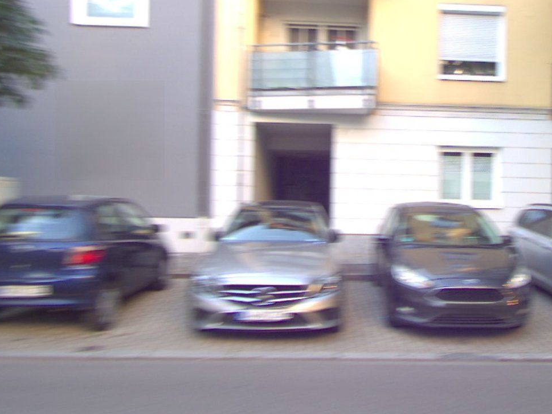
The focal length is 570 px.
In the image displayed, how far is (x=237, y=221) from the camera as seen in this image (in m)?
8.24

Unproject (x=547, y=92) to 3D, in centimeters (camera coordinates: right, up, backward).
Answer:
(605, 247, -1195)

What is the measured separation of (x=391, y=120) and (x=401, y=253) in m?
5.88

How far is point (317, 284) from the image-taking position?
6338 millimetres

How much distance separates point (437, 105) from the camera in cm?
1210

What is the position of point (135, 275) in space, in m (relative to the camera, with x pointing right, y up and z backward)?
(-1.79, -0.87, -7.68)

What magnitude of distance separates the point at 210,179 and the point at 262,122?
1690 mm

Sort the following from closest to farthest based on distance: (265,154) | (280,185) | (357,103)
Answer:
(357,103) → (265,154) → (280,185)

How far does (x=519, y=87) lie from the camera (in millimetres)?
11990

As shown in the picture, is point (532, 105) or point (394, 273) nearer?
point (394, 273)

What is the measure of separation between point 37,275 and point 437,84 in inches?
352

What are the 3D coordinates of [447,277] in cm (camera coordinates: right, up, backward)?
(193, -77, -617)

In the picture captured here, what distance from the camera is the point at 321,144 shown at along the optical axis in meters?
16.6

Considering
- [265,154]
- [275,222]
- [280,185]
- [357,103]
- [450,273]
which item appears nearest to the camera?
[450,273]

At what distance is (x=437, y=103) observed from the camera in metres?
12.1

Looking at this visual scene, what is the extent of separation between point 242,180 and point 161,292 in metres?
3.98

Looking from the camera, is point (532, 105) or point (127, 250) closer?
point (127, 250)

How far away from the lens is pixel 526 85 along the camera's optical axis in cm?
1199

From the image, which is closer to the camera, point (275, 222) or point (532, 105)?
point (275, 222)

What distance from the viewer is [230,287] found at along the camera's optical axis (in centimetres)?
632

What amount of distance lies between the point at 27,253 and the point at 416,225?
5.81 meters

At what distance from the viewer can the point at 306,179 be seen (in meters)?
30.6

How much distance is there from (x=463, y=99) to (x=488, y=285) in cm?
700
